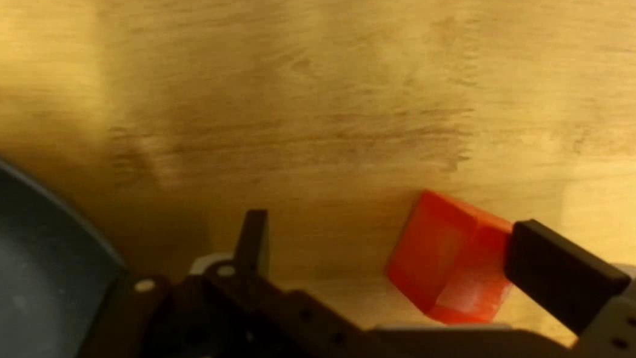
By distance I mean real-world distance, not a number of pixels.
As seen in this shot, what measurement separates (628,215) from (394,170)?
10.7cm

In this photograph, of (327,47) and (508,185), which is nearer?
(327,47)

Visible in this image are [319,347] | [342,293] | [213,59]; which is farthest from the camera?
[342,293]

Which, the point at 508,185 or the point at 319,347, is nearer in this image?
the point at 319,347

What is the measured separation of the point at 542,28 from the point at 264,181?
0.393ft

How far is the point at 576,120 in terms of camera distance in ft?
0.594

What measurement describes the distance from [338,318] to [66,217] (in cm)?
9.9

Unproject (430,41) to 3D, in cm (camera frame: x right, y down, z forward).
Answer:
(4.2, -5.1, 16.7)

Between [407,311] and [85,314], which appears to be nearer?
[85,314]

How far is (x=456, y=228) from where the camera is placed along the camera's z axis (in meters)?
0.157

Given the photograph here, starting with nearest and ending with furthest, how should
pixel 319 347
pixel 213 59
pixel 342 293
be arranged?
pixel 319 347 → pixel 213 59 → pixel 342 293

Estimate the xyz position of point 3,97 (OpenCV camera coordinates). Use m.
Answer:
(-0.107, -0.027, 0.150)

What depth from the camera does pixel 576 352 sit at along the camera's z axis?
0.081 m

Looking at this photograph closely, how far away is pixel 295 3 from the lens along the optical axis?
0.158 meters

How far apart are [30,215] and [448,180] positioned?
15.0cm

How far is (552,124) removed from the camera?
0.590 feet

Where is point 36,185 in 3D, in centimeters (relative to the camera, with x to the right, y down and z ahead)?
(-8.1, 0.2, 12.6)

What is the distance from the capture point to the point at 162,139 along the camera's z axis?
0.160 meters

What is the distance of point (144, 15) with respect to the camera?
0.498 ft

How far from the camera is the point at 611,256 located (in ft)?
0.645

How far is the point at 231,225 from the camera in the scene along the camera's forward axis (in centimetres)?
17.0

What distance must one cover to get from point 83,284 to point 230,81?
8.8 centimetres

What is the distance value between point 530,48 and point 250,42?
106 mm
